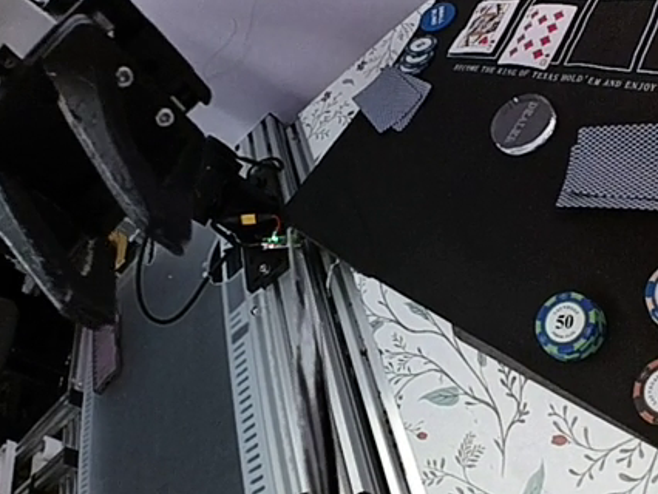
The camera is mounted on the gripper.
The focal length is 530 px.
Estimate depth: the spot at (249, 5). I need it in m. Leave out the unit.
0.667
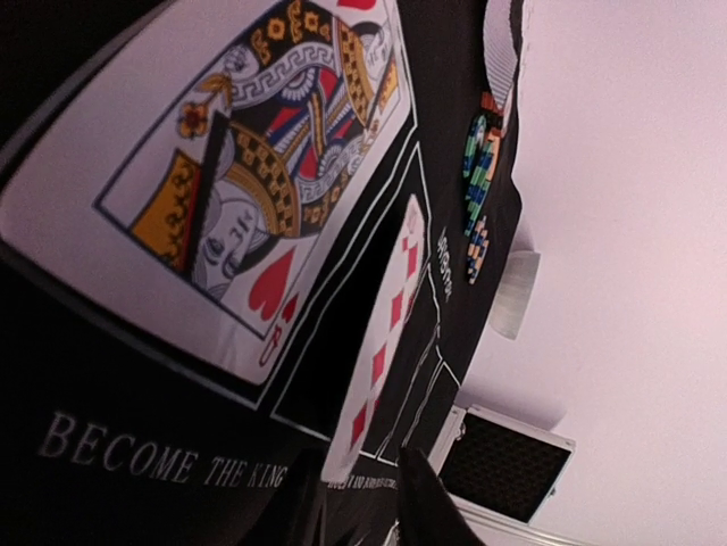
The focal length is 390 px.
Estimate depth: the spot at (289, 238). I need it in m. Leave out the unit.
0.068
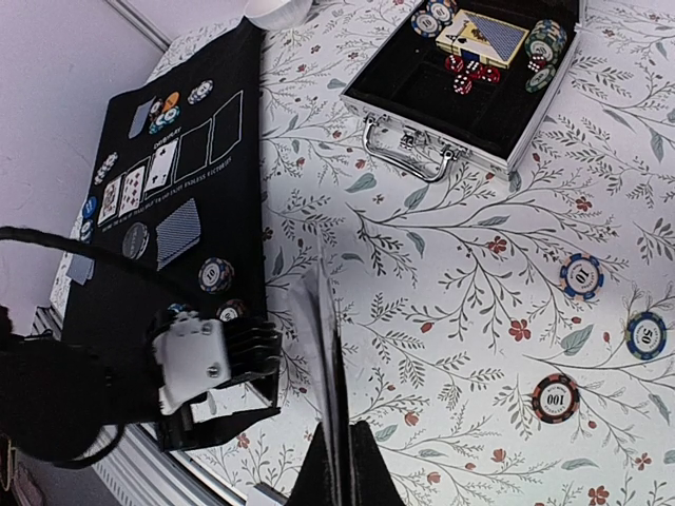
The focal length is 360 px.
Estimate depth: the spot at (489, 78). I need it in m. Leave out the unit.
0.320
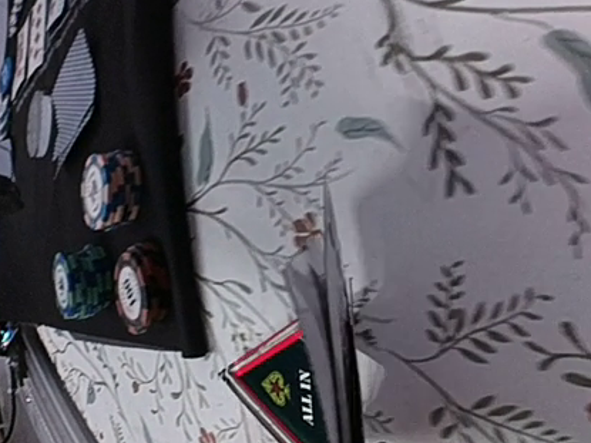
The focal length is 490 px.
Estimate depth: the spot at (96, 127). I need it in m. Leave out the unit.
0.285
